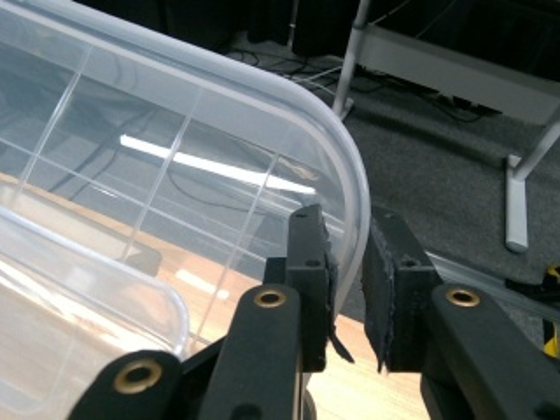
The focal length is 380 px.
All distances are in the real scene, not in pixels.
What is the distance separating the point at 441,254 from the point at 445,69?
651 mm

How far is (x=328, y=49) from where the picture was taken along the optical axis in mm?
1813

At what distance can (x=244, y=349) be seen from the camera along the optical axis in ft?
0.192

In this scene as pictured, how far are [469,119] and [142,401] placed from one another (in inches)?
74.95

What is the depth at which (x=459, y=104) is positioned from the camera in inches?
67.81

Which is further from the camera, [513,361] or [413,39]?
[413,39]

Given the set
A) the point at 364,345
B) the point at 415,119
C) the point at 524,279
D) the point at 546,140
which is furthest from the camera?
the point at 415,119

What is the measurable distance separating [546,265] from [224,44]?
160.1 centimetres

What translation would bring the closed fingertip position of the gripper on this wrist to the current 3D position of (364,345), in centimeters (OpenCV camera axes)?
(4.6, 9.6, 17.1)

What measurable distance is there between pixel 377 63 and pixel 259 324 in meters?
1.483

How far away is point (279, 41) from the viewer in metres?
1.888

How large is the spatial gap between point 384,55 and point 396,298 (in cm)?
144.1

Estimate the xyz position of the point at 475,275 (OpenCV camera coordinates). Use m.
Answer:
(0.605, 0.203, 1.130)

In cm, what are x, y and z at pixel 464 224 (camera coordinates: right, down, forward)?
(63.9, 5.1, 126.5)

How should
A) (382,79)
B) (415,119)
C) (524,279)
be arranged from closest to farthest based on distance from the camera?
(524,279), (415,119), (382,79)

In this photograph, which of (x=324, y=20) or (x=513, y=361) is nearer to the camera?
(x=513, y=361)

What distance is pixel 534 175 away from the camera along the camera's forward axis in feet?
4.811

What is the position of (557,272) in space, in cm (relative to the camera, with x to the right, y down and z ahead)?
(88.5, 19.8, 113.8)

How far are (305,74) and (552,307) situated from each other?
133.5 centimetres

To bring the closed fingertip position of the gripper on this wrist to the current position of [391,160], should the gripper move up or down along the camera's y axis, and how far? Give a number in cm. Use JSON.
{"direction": "up", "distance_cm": 20.0}

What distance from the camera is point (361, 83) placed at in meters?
1.785

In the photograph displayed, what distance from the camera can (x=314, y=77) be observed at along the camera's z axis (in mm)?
1720

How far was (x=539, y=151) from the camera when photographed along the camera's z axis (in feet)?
4.237

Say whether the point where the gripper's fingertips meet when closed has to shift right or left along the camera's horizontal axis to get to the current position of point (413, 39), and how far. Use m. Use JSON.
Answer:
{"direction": "right", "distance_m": 0.449}

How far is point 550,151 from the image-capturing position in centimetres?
158.6

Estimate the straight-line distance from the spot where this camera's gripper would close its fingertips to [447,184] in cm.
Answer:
142.2

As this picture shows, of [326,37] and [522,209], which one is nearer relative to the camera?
[522,209]
